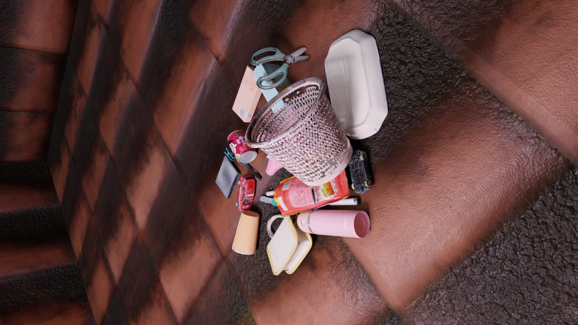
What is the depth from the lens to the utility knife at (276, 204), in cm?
122.5
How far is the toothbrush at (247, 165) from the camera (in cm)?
135.1
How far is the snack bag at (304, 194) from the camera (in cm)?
107.5
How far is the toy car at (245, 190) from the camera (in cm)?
132.0
